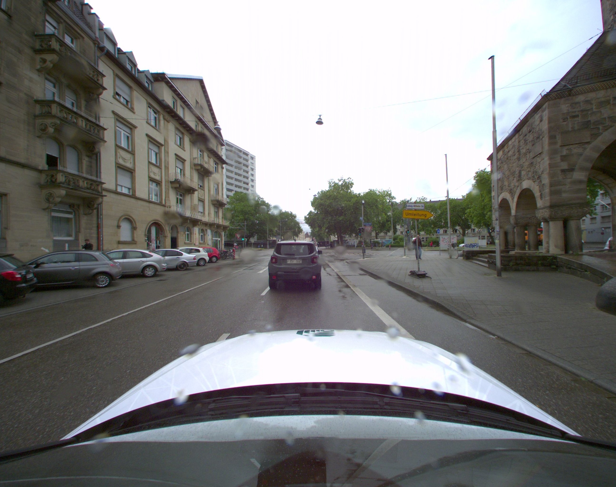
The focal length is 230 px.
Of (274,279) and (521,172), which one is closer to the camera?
(274,279)

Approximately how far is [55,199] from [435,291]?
18.9 metres

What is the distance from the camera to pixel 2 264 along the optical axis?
21.1ft

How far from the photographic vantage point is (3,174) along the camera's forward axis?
36.0 feet

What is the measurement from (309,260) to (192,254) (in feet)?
38.7

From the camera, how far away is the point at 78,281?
9010 mm

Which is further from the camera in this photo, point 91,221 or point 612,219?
point 91,221

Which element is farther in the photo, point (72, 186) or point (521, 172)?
point (72, 186)

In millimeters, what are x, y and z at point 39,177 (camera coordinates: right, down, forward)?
(-14752, -3437, 12456)

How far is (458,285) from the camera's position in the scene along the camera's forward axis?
7.18 m

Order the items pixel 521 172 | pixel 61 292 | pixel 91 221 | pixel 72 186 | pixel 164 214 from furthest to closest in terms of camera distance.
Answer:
pixel 164 214 > pixel 91 221 > pixel 72 186 > pixel 521 172 > pixel 61 292

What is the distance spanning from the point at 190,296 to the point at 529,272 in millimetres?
11995

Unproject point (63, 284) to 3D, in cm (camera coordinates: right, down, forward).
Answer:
(-949, 157, 880)

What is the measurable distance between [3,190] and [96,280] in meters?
7.36

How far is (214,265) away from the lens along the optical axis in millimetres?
19371

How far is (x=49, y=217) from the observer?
12.9m

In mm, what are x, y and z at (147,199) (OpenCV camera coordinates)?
(-14889, -3762, 20774)

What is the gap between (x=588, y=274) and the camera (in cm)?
678

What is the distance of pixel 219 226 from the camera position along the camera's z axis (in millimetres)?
36054

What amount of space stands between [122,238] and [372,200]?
57.6 m

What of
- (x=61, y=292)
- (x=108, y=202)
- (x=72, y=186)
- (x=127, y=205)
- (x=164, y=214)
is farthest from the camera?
(x=164, y=214)

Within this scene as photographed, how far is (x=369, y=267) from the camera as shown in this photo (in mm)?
13708

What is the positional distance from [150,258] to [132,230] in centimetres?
927
